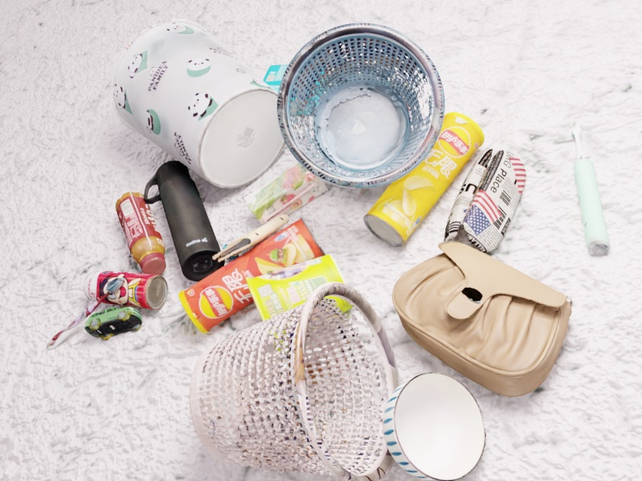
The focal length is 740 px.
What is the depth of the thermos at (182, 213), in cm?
122.5
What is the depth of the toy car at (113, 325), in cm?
115.4
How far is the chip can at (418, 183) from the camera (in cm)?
108.0
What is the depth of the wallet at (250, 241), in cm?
111.9
